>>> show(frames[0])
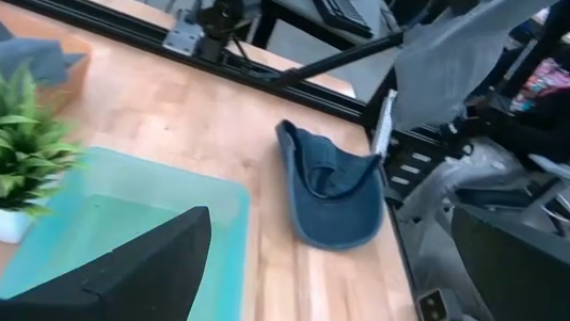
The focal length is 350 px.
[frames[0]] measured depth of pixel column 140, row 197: 42cm
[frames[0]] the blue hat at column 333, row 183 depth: 55cm
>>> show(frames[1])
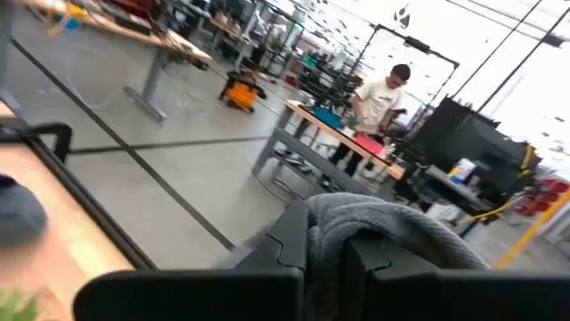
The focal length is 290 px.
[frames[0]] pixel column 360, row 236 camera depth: 50cm
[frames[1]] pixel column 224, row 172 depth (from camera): 268cm
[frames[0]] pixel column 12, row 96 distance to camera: 28cm
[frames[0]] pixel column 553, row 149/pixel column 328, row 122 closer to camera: Pixel column 328, row 122
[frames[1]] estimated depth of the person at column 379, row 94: 254cm
